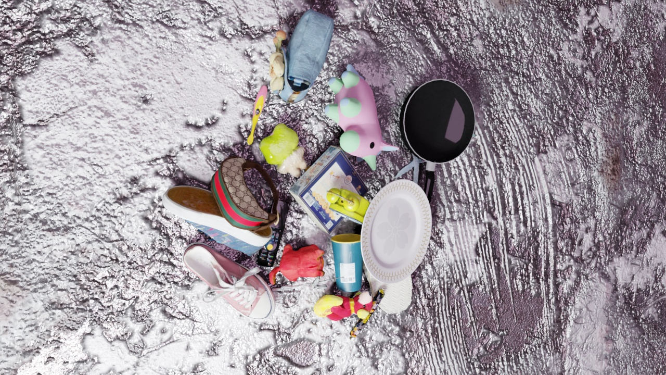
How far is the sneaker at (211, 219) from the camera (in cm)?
99.9
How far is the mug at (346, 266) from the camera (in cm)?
111.2
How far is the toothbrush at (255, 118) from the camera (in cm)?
104.1
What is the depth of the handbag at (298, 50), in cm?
101.5
